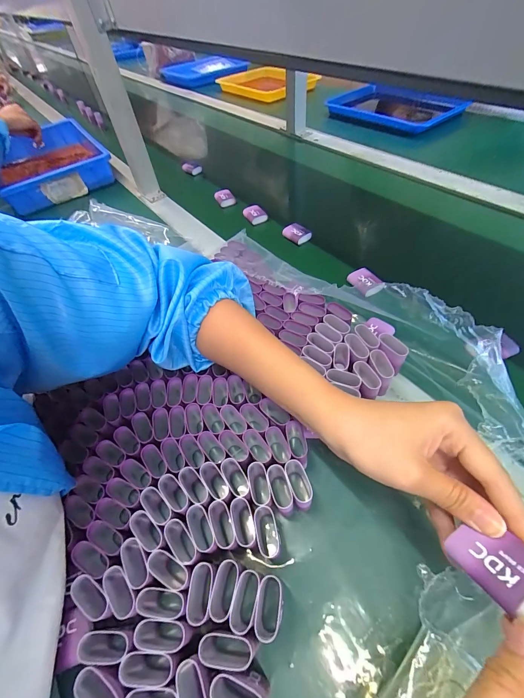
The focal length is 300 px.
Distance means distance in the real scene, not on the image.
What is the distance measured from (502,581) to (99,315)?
0.983 feet

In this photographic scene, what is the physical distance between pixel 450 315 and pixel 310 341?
0.152 metres

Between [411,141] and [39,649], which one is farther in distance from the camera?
[411,141]

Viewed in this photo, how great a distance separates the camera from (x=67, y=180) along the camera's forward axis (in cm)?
66.3

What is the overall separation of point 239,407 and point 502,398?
227mm

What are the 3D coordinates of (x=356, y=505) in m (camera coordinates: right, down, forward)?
(0.085, 0.141, 0.273)

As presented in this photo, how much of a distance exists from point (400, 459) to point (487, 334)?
220 mm

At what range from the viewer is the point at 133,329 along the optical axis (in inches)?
10.16

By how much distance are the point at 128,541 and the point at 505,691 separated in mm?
237

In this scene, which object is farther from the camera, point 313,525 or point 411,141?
point 411,141

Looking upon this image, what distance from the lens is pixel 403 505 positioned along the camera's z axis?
0.261 m

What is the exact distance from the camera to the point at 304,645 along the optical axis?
0.734 ft

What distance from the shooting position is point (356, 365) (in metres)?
0.314

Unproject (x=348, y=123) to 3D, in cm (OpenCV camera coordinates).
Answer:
(24.2, -62.8, 83.8)

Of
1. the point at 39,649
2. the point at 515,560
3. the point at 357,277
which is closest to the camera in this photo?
the point at 515,560

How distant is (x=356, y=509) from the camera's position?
0.891ft

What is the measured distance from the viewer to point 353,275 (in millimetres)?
445

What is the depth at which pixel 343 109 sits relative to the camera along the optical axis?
2.786 ft

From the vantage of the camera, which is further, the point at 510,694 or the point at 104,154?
the point at 104,154

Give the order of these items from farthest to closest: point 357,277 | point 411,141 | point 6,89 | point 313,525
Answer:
point 6,89
point 411,141
point 357,277
point 313,525

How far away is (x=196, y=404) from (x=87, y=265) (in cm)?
15.7

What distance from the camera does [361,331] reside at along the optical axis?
334 millimetres

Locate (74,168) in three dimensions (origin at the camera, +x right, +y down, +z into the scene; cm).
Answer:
(-43.5, -41.8, 69.8)
